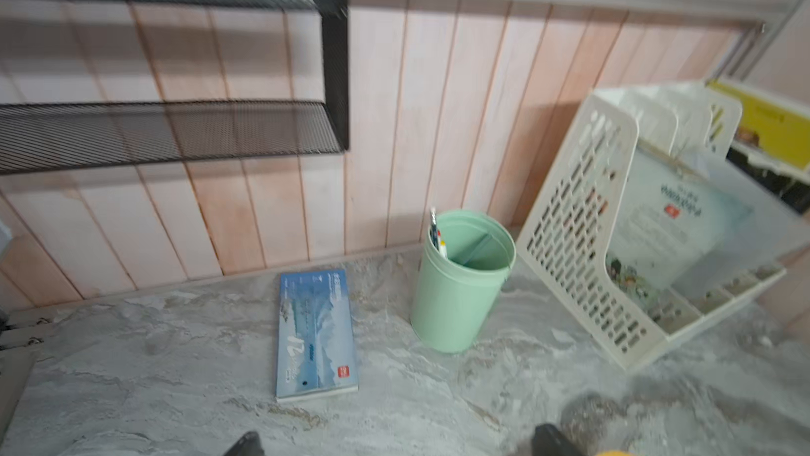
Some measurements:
Q1. Which way, left or right in the image, would the blue-covered booklet be shoved if the mint green cup were pushed straight into it?
A1. left

Q2. Hauling the blue-covered booklet over to the mint green cup, which side of the blue-covered booklet is the leading side, right or left?
A2. right

